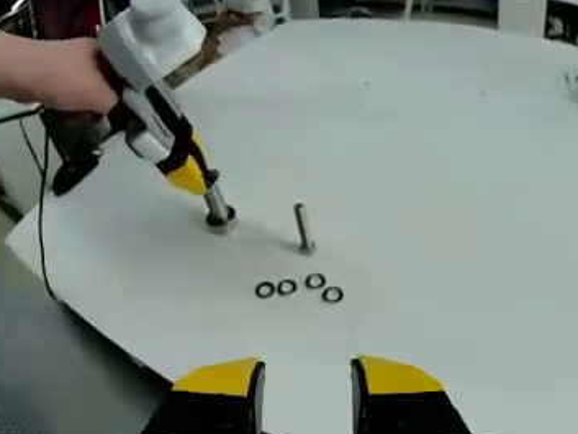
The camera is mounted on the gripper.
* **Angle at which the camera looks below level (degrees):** 43 deg
